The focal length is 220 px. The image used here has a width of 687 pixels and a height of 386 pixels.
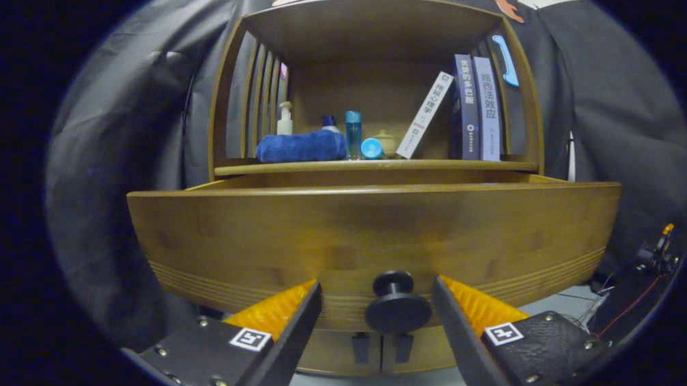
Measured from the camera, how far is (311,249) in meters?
0.140

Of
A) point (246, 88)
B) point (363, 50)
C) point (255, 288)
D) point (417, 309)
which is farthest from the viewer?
point (363, 50)

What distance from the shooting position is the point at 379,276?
13.6cm

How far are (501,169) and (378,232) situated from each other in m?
0.264

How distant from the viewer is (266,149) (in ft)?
1.239

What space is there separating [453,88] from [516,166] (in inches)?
11.16

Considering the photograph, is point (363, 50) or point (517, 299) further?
point (363, 50)

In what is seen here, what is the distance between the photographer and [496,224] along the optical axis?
0.121 metres

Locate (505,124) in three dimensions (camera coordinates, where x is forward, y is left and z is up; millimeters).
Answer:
(343, -319, 164)

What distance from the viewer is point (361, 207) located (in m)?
0.129

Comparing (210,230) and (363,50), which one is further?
(363,50)

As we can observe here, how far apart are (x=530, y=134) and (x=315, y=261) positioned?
0.385m

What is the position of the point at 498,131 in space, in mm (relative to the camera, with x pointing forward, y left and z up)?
(324, -279, 136)

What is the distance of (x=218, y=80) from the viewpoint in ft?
0.957

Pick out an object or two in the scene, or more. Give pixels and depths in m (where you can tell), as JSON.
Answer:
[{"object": "tabletop", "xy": [378, 165], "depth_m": 0.289}, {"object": "blue towel", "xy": [300, 146], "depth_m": 0.397}, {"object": "cabinet", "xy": [371, 25]}, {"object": "wooden drawer", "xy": [371, 237], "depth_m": 0.133}, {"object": "round dark knob", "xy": [397, 303], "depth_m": 0.109}]

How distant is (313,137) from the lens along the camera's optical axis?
0.410 meters

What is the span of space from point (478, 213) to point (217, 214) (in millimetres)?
178

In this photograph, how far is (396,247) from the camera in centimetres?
13.2
